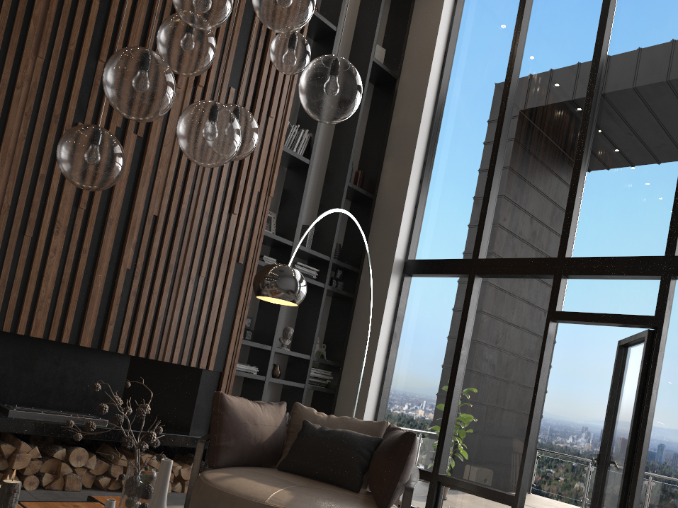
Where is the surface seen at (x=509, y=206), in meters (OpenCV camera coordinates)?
(1.61, -0.44, 5.97)

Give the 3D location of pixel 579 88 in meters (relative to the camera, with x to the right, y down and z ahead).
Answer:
(2.15, -1.46, 5.85)

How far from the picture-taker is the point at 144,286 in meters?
4.76

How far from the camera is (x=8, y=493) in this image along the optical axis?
209 cm

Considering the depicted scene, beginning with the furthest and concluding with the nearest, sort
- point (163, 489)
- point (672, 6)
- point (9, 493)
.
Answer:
point (672, 6), point (9, 493), point (163, 489)

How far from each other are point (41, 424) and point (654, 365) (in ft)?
14.3

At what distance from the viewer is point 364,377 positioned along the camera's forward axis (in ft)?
20.4

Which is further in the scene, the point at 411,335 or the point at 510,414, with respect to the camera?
the point at 411,335

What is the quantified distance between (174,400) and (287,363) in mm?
1546

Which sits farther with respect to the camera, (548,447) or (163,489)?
(548,447)

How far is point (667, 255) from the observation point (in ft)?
15.5

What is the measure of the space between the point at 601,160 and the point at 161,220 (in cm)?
368

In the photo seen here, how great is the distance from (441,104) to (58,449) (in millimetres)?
5047

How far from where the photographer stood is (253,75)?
18.3 ft

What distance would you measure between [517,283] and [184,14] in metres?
4.30

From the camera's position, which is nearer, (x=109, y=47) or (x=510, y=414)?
(x=109, y=47)

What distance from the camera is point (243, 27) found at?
18.1 feet

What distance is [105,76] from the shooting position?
2163mm

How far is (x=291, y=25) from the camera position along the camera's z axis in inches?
88.7

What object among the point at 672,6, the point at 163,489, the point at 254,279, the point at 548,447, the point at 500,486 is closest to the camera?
the point at 163,489

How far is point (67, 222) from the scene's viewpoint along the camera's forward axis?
4406mm

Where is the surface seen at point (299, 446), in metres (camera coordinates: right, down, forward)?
(-0.28, 1.34, 4.19)

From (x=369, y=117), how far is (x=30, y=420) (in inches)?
189
